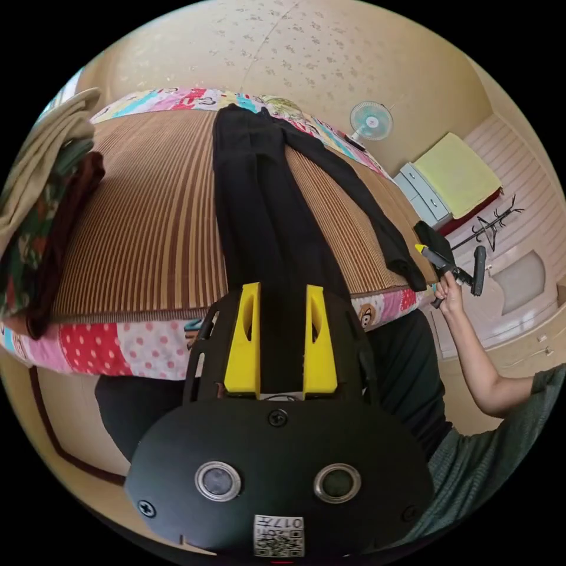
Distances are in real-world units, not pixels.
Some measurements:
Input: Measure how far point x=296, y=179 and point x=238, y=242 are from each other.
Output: 32.5 cm
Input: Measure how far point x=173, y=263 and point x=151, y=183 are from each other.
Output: 21.7 cm
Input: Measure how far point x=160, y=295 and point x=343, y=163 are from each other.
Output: 86.7 cm
